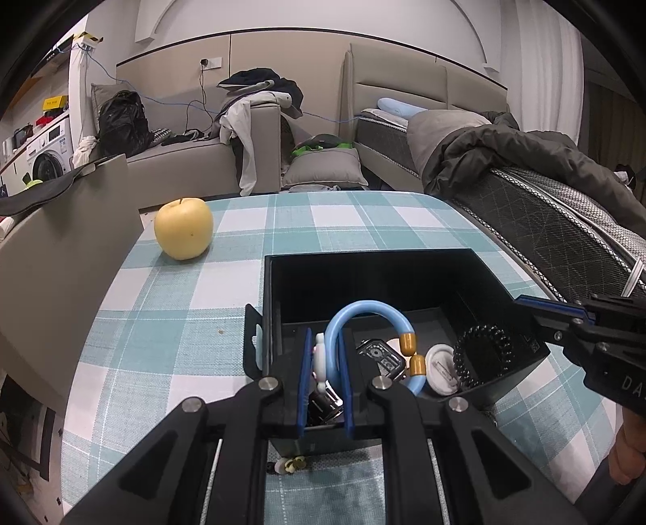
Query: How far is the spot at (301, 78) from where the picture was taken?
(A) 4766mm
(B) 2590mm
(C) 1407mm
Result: C
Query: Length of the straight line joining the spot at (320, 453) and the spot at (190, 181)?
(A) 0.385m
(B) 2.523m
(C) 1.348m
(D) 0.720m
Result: C
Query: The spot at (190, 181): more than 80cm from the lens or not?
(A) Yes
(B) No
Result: A
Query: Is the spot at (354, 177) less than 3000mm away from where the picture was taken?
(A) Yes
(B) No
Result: A
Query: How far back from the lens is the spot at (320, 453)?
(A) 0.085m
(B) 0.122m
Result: B
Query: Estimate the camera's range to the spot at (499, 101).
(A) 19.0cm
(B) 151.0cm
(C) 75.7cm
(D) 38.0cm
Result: B
